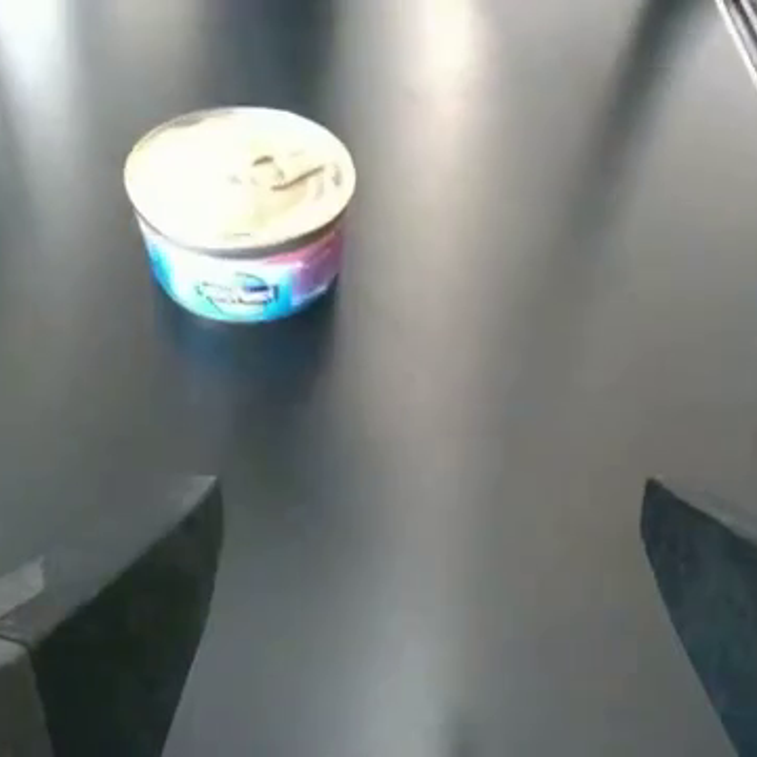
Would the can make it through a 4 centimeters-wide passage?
no
